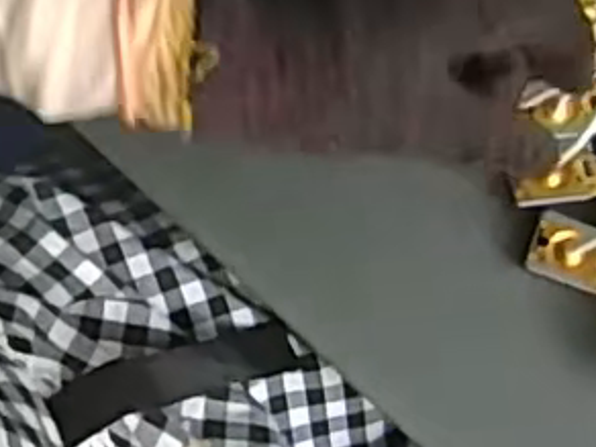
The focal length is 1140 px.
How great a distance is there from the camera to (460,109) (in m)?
0.409

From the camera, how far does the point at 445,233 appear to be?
49.9cm

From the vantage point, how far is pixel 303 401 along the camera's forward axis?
0.570 metres

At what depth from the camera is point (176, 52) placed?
1.248ft

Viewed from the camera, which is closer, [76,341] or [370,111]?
[370,111]

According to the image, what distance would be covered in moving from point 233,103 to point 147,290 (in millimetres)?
166

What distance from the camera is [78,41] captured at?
0.373 meters

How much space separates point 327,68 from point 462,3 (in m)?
0.050

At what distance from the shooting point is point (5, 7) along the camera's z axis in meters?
0.371

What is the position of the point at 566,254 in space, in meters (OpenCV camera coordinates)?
(0.114, 0.013, 0.486)

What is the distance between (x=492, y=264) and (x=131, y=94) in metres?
0.188

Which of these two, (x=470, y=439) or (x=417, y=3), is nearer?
(x=417, y=3)

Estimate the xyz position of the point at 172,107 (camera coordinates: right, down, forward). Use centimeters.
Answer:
(-4.3, -4.0, 39.1)

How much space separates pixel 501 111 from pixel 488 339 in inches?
4.81

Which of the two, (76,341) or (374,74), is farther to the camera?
(76,341)

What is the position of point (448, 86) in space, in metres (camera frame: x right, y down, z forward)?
(0.053, -0.048, 0.406)

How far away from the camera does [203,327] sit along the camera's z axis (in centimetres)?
53.6

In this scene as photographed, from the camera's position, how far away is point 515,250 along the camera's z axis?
1.616 feet

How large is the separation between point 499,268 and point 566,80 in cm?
9.5

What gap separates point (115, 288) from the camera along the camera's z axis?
516 millimetres
